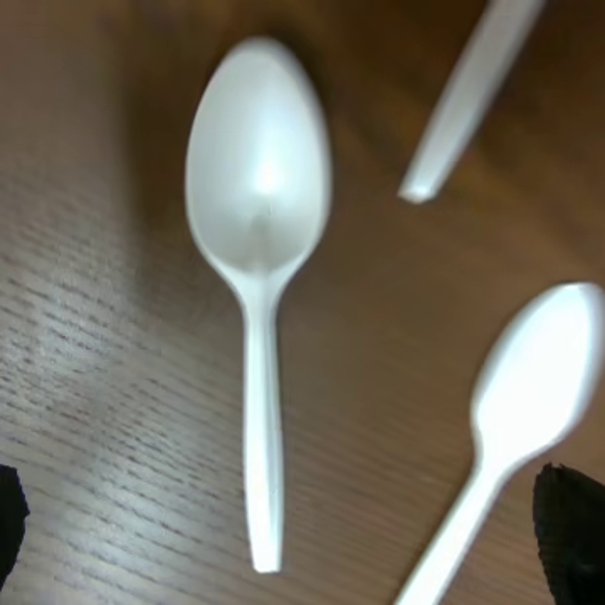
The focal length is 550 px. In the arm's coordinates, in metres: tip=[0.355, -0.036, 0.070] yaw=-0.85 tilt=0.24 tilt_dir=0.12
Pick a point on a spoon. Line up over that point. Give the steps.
Spoon: at (259, 175)
Spot straight below the gripper: (234, 348)
Offset right in the image: about 0.007 m
Offset up in the image: about 0.053 m
Image right, in the arm's axes = (cos(yaw), sin(yaw)) = (cos(-0.85), sin(-0.85)) = (0.660, -0.751)
Image up, in the arm's axes = (-sin(yaw), cos(yaw)) = (0.751, 0.660)
Move = offset right * image right + offset up * image up = 0.007 * (0.660, -0.751) + 0.053 * (0.751, 0.660) = (0.044, 0.030) m
Target = tip + move = (0.355, -0.036) + (0.044, 0.030) = (0.399, -0.006) m
Distance to move = sqrt(0.044^2 + 0.030^2) = 0.053 m
Already lined up (within 0.02 m)? 0.053 >= 0.02, so no
